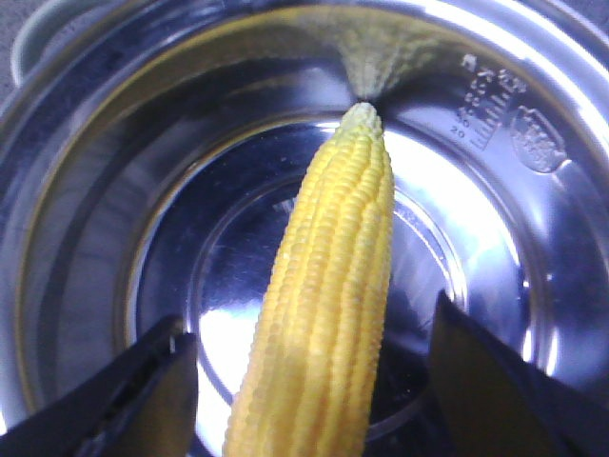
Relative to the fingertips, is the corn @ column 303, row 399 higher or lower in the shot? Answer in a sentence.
The corn @ column 303, row 399 is lower in the shot.
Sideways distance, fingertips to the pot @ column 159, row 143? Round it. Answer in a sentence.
The sideways correction needed to align the end effector with the pot is 7 cm to the left.
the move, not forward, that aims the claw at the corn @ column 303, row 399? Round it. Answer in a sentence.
Aligning the claw with the corn in the gripper's own frame takes 0 cm to the left and 4 cm down.
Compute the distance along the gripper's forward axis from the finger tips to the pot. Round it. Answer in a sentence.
Along the tool axis, the pot sits beyond the tool tip by 11 cm.
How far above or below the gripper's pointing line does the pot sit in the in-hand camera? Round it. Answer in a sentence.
Looking through the wrist camera, the vertical separation between the gripper's forward line and the pot is 3 cm up.
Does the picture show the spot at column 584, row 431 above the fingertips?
No.
